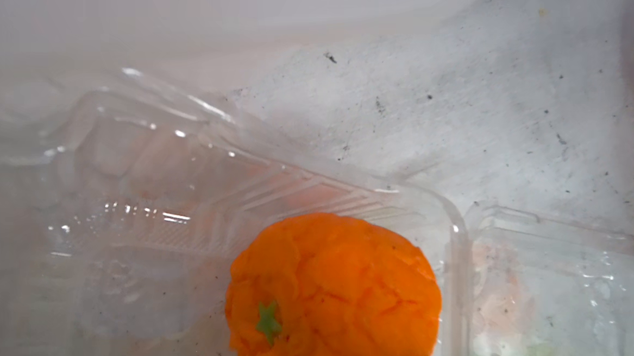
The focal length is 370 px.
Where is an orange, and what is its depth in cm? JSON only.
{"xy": [331, 325], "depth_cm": 9.4}
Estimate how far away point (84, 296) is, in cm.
13.2
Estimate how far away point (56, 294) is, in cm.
13.1
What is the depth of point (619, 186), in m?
0.185
